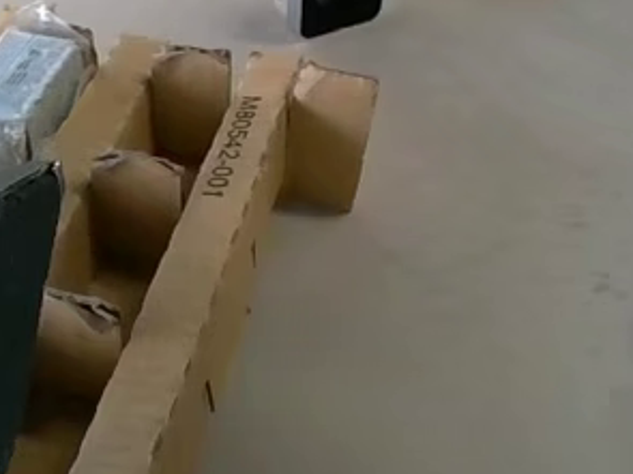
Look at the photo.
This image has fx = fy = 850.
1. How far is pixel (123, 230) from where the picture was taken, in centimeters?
22.7cm.
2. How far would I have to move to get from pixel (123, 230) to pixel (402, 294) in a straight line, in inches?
3.2in.
